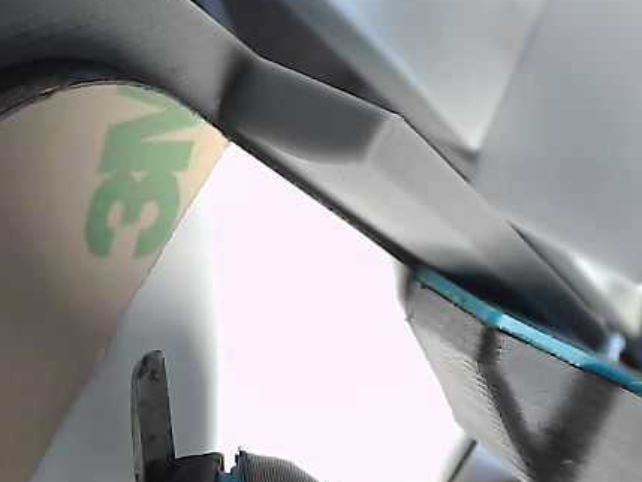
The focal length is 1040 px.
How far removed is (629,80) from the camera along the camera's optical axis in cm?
31.5

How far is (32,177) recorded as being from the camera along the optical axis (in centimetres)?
9.4

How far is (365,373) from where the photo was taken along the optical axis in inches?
6.02

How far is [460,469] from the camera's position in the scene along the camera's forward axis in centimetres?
19.2

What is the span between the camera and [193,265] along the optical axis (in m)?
0.117

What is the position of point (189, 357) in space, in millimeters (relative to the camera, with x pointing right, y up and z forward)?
(-16, -14, 123)

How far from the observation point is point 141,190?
105mm

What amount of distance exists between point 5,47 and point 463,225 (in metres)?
0.060

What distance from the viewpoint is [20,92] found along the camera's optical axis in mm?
92

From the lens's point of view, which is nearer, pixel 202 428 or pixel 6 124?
pixel 6 124

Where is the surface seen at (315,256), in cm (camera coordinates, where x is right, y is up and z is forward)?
(-0.1, -0.2, 13.3)

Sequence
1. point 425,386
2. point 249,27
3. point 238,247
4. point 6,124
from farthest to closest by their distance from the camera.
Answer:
point 249,27 > point 425,386 > point 238,247 > point 6,124

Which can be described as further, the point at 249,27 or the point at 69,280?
the point at 249,27

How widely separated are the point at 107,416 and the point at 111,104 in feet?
0.127

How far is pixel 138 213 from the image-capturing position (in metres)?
0.106

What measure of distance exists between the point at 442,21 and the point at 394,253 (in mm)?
172

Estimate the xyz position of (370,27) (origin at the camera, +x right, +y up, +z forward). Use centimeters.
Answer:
(1.4, 6.0, 28.3)

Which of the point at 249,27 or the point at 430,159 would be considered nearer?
the point at 430,159

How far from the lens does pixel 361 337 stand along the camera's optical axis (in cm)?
14.8

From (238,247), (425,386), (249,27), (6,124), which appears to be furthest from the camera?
(249,27)

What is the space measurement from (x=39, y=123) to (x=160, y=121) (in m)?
0.015

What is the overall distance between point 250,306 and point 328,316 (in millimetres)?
16

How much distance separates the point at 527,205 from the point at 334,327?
0.199 metres
